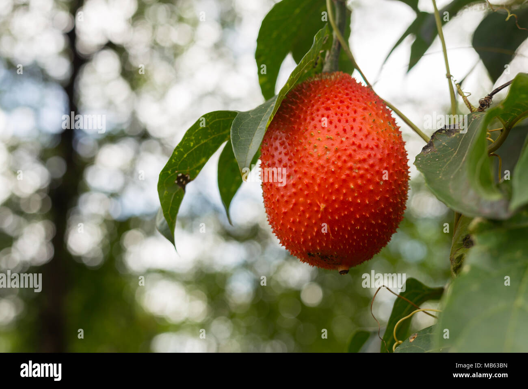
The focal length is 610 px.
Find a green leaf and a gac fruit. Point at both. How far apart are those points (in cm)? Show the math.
Green leaf: at (265, 112), depth ≈ 37.7 cm
Gac fruit: at (333, 173), depth ≈ 38.1 cm
Offset in the image plane ≈ 5.7 cm
Depth offset = 38.1 - 37.7 = 0.4 cm
Distance = √(offset in the image plane² + depth offset²) = √(5.7² + 0.4²) = 5.7 cm
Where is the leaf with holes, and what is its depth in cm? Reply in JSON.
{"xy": [190, 162], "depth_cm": 41.4}
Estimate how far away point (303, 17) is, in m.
0.508
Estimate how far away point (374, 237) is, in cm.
40.0
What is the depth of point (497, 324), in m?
0.275
